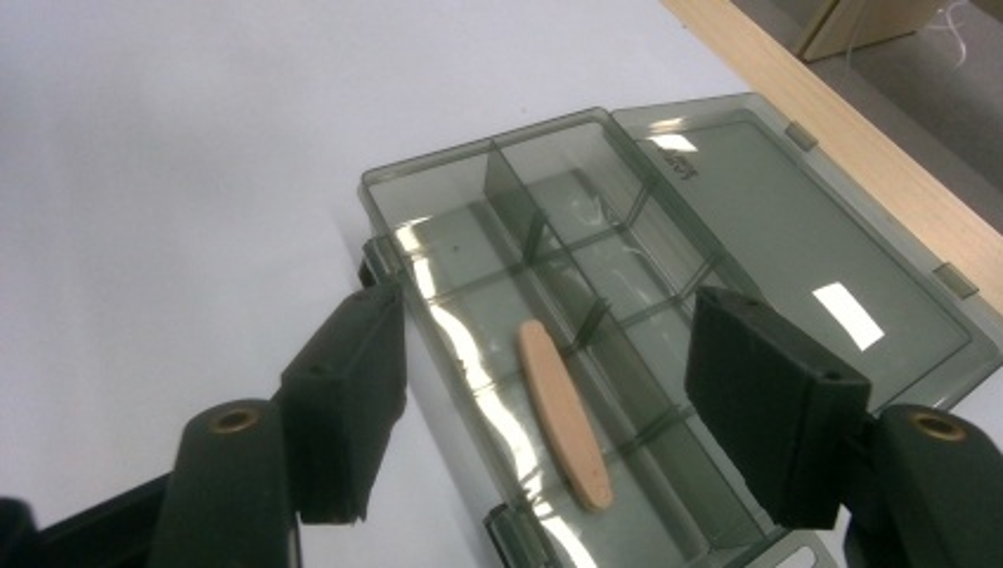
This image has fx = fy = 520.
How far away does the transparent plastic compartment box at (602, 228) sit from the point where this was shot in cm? Estimated at 27.1 cm.
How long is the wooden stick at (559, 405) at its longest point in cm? That's around 8.0 cm.
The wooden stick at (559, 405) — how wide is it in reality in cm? Somewhere near 1.9 cm.
